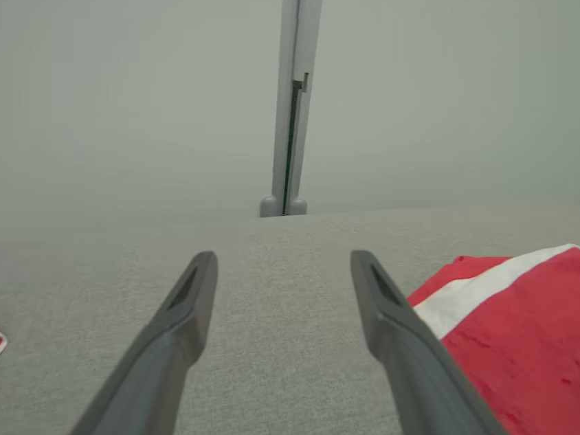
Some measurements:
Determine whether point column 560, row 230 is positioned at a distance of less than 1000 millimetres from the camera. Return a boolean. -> True
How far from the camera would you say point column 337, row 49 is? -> 643 millimetres
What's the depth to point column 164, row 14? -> 559 millimetres
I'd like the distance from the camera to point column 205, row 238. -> 400 millimetres
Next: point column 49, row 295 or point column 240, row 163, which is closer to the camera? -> Point column 49, row 295
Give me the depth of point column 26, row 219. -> 665 millimetres
